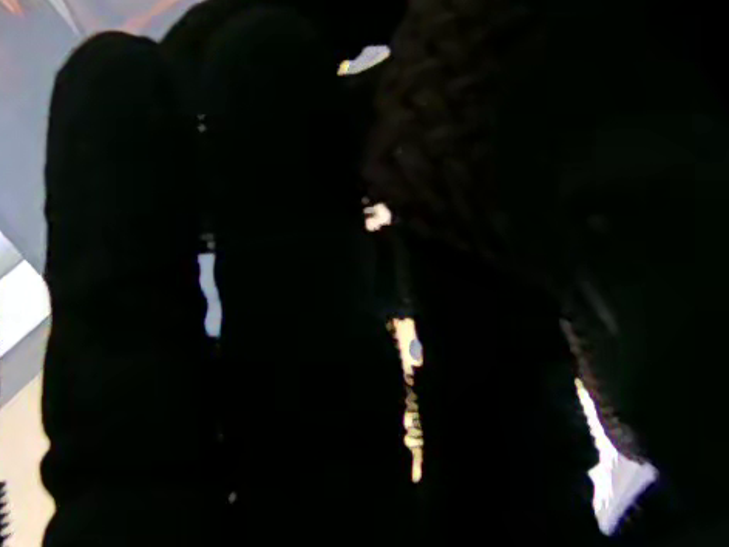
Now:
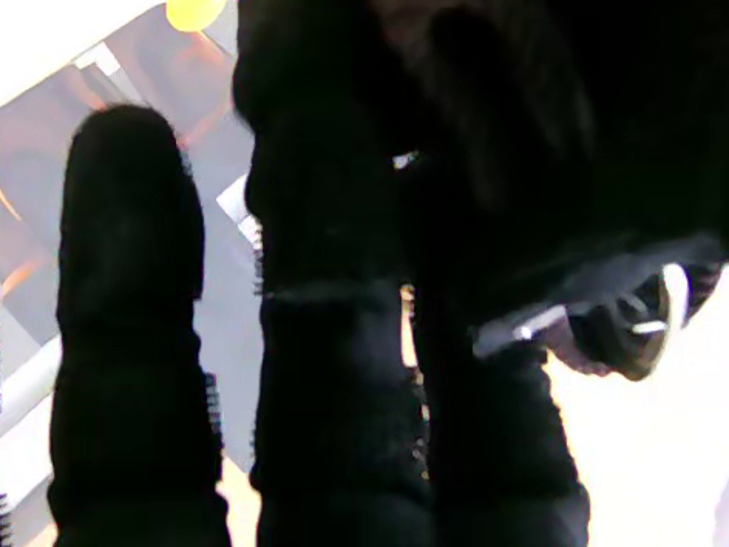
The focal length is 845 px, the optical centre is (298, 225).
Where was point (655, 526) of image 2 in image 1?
hidden
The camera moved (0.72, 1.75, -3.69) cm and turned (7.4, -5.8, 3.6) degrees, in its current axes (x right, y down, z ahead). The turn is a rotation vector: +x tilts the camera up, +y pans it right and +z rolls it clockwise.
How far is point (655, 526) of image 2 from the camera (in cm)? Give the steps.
In image 1: hidden, so can't triangulate
Depth by eye ≈ 59.0 cm
